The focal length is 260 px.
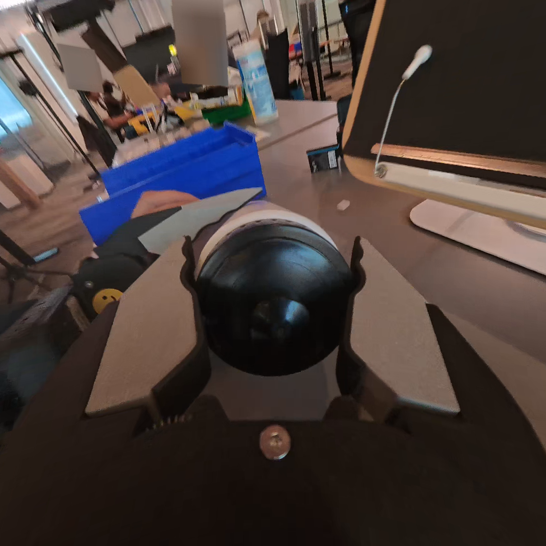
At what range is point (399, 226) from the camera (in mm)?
305

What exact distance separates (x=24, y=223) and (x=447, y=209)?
5302mm

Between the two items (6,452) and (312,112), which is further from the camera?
(312,112)

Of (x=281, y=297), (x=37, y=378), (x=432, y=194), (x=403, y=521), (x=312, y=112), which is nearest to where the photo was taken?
(x=403, y=521)

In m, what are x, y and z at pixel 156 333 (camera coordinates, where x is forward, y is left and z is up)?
(0.077, 0.034, -0.017)

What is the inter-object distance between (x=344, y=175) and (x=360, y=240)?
356 mm

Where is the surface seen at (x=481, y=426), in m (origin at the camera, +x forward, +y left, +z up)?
(0.057, -0.044, -0.032)

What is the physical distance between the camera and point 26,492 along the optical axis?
0.049m

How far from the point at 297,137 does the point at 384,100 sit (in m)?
0.471

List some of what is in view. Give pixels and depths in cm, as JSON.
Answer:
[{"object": "tabletop", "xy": [401, 252], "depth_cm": 27.6}, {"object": "white bottle", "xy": [258, 218], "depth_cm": 9.9}]

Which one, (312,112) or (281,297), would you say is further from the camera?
(312,112)

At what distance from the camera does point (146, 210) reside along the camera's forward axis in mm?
263

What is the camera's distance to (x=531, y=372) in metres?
0.170

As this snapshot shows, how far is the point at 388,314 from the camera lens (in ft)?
0.275

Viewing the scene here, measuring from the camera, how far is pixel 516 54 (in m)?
0.155

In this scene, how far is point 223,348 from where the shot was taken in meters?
0.102

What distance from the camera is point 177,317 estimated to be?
0.271ft

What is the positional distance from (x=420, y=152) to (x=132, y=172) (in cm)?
53.9
